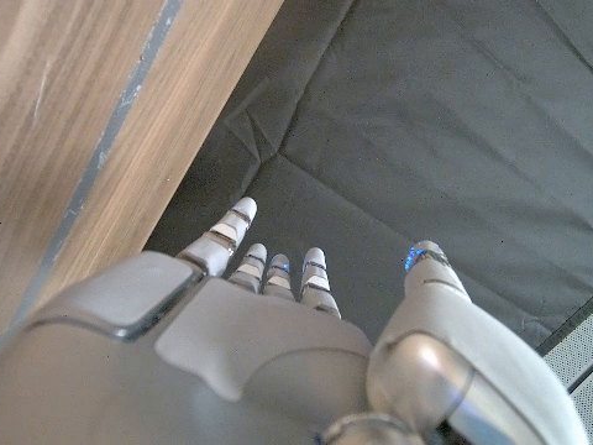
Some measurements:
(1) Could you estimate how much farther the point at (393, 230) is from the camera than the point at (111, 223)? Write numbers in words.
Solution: twenty-three centimetres
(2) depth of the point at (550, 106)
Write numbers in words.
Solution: forty-six centimetres
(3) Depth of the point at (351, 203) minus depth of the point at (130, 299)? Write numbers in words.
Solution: forty-four centimetres
